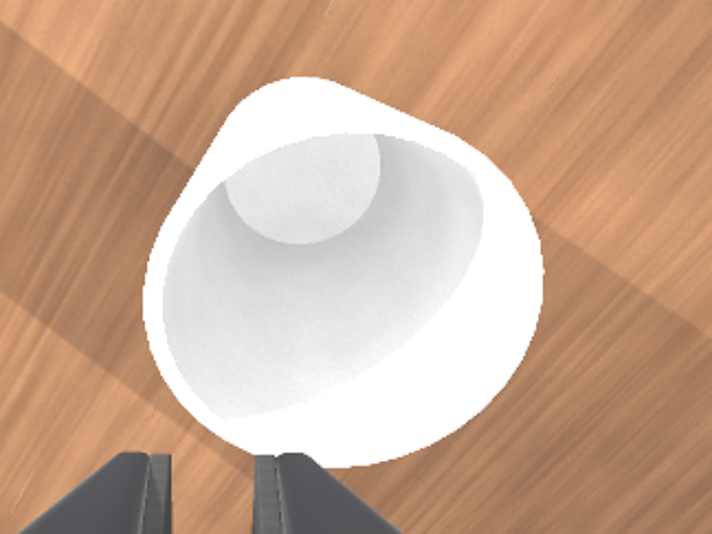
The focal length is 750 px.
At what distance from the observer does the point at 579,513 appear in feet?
0.873

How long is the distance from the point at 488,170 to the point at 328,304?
70 mm

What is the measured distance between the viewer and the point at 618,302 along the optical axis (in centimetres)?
23.2

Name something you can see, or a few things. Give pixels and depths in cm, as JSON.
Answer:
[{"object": "cup", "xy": [341, 280], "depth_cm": 18.8}]

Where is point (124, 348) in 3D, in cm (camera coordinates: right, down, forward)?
(-6.9, 2.4, 21.4)

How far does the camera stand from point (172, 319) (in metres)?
0.129

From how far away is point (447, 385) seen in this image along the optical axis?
0.145m

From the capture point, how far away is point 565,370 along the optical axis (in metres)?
0.240

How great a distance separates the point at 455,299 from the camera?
0.505 ft

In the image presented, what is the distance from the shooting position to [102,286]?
20.5cm

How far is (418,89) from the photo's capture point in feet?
0.644

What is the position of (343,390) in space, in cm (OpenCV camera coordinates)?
(-0.3, 2.5, 15.5)
